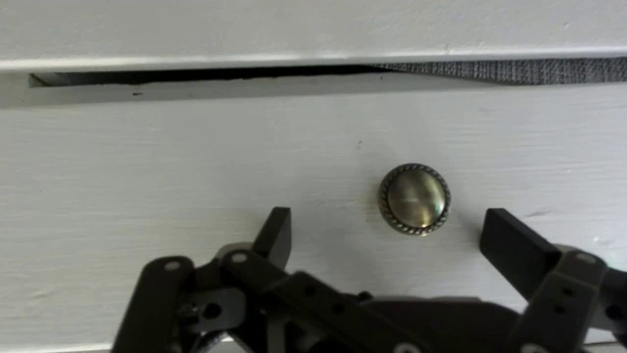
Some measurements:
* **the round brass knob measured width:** 3.1 centimetres
